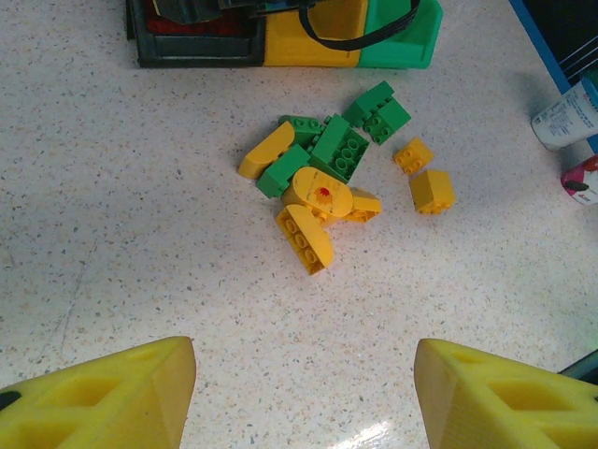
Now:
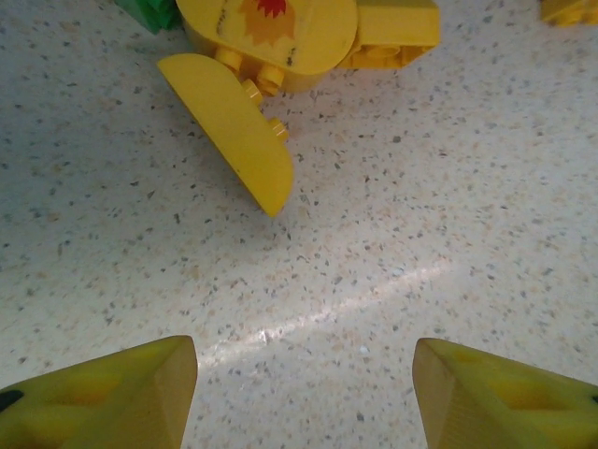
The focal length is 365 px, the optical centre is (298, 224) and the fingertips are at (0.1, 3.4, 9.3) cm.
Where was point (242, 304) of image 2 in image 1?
[300, 322]
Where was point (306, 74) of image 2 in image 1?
[336, 216]
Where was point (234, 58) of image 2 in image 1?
[310, 208]
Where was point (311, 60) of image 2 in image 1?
[338, 211]
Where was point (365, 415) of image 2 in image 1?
[364, 397]
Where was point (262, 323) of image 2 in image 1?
[309, 333]
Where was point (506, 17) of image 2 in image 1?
[403, 208]
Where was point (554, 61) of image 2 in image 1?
[424, 226]
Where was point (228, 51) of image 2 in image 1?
[309, 205]
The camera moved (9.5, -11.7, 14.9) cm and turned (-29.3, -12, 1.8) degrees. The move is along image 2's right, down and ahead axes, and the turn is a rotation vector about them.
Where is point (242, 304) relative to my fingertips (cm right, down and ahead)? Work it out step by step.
Same point in image 1: (300, 322)
Lens distortion: small
Corrected for the turn = (300, 322) rotated by (29.3, 12, -1.8) degrees = (379, 129)
Disparity in y = 129 - 304 = -175 px
Pixels from centre = 129 - 224 = -95 px
Depth = (focal length × move down - pixels from centre × move ahead) / disparity = (365 × (-11.7) - (-95) × 14.9) / (-175) = (-4270.5 - (-1415.5)) / (-175) = -2855 / (-175) = 16.3 cm
Right of the camera = (x - centre x) × depth / focal length = (242 - 298) × 16.3 / 365 = -2.5 cm
Down from the camera = (y - centre y) × depth / focal length = (304 - 224) × 16.3 / 365 = 3.6 cm
Offset = (right, down, depth) - fingertips = (-2.5, 3.6, 16.3) - (0.1, 3.4, 9.3) = (-2.6, 0.2, 7.0) cm
Between the fingers? no
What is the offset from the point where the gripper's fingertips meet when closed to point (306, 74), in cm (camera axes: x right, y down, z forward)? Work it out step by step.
Same point in image 1: (336, 216)
Lens distortion: small
Corrected for the turn = (336, 216) rotated by (29.3, 12, -1.8) degrees = (428, -1)
Disparity in x = 428 - 306 = 122 px
Pixels from centre = 428 - 298 = 130 px
Depth = (focal length × move right - pixels from centre × move ahead) / disparity = (365 × 9.5 - 130 × 14.9) / 122 = (3467.5 - 1937) / 122 = 1530.5 / 122 = 12.5 cm
Right of the camera = (x - centre x) × depth / focal length = (306 - 298) × 12.5 / 365 = 0.3 cm
Down from the camera = (y - centre y) × depth / focal length = (74 - 224) × 12.5 / 365 = -5.1 cm
Offset = (right, down, depth) - fingertips = (0.3, -5.1, 12.5) - (0.1, 3.4, 9.3) = (0.2, -8.5, 3.2) cm
Between the fingers? no
